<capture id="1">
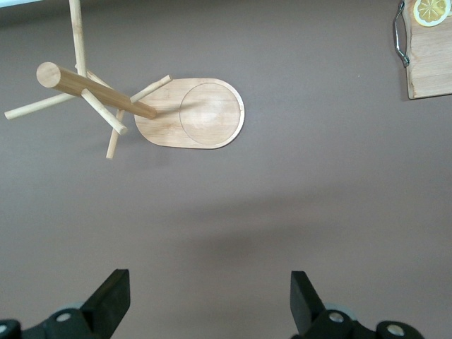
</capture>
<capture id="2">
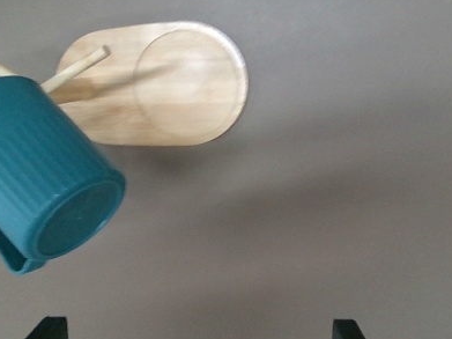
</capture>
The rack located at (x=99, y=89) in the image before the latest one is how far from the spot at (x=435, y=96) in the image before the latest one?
22.8 inches.
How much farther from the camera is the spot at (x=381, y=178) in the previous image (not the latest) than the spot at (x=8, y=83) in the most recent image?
9.6 inches.
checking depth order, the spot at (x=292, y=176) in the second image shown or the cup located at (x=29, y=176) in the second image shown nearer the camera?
The cup located at (x=29, y=176) in the second image shown.
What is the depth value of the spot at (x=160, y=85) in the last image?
19.8 inches.
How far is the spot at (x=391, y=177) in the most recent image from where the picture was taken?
20.2 inches.
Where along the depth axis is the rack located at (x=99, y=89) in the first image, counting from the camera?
13.0 inches.
